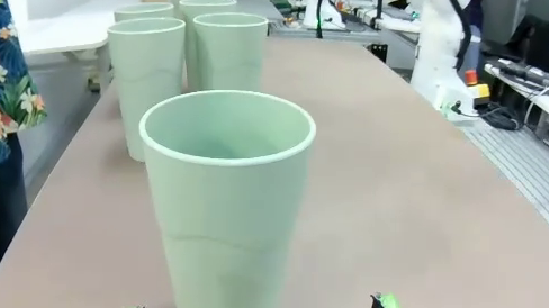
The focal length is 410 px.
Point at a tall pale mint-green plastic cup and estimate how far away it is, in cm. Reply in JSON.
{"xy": [230, 199], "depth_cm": 18.0}
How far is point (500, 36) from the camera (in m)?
3.204
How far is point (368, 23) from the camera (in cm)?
218.9
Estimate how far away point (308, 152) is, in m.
0.192
